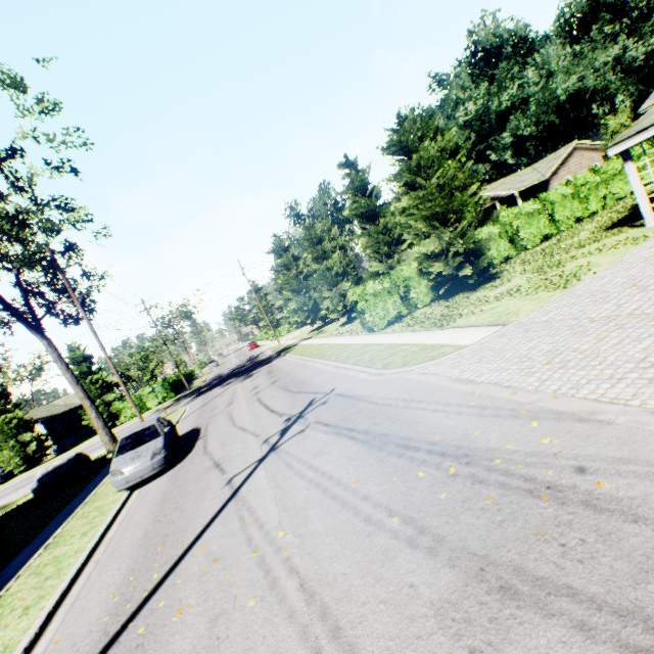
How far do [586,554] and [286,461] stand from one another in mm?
5856

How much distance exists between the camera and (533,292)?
37.4 ft

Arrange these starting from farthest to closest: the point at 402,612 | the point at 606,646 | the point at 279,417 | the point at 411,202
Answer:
1. the point at 411,202
2. the point at 279,417
3. the point at 402,612
4. the point at 606,646

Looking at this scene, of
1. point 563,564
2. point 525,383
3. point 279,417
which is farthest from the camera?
point 279,417

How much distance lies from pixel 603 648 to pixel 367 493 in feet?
10.4

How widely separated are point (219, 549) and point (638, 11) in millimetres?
69805

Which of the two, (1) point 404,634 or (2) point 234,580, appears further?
(2) point 234,580

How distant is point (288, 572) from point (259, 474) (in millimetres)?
3518

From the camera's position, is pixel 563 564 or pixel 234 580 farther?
pixel 234 580

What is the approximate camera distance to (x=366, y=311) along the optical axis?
59.9 ft

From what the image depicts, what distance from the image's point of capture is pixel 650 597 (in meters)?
2.44

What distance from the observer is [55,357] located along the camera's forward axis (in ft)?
68.0

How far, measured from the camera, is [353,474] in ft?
19.1

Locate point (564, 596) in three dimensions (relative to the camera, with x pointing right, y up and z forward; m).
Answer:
(1.96, -2.22, 2.69)

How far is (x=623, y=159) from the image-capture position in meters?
13.0

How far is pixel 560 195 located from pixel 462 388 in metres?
22.6

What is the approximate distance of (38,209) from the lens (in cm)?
1945

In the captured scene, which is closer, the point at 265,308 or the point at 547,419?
the point at 547,419

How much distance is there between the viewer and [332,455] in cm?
689

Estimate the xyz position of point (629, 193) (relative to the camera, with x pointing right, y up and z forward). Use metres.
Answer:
(23.44, 10.32, 25.30)

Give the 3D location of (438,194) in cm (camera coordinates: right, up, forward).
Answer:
(546, 646, 1596)

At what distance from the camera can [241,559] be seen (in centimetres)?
503

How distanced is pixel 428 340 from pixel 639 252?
7.16 m
